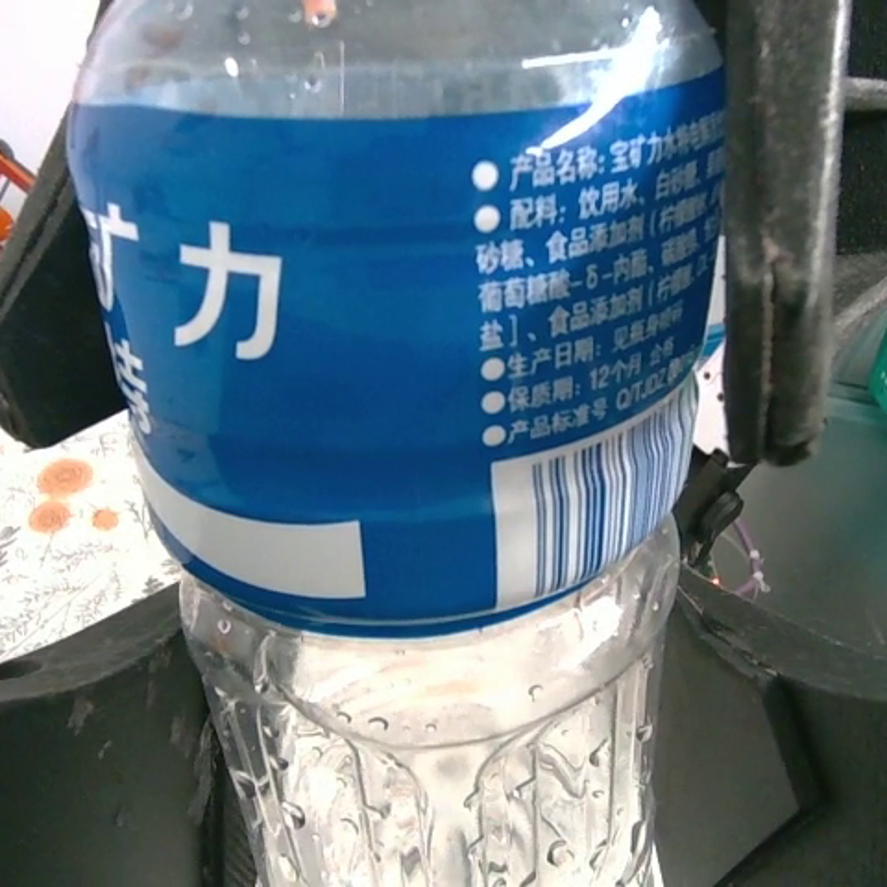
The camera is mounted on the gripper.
> Estimate the distance between the fingertips and the blue label at (x=407, y=340).
About 9.8 cm
> What is the lateral distance, with direction, from the gripper tips to the bottle at (x=403, y=235)?
Left: 0.4 cm
